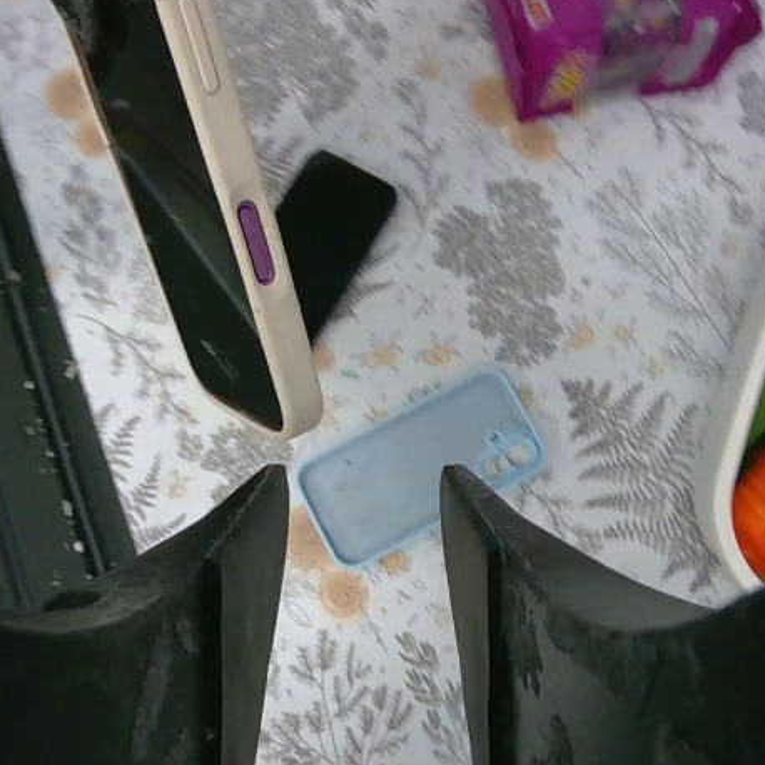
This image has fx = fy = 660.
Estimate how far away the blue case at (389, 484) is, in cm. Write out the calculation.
Actual size ≈ 15.3 cm
Edges: (316, 523), (526, 413)
Apparent size = √((526 − 316)² + (523 − 413)²) = 237 px
Depth = focal length × actual size / apparent size = 660 × 15.3 / 237 = 42.6 cm
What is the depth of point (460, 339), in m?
0.434
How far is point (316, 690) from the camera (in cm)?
40.6
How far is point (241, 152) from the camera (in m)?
0.138
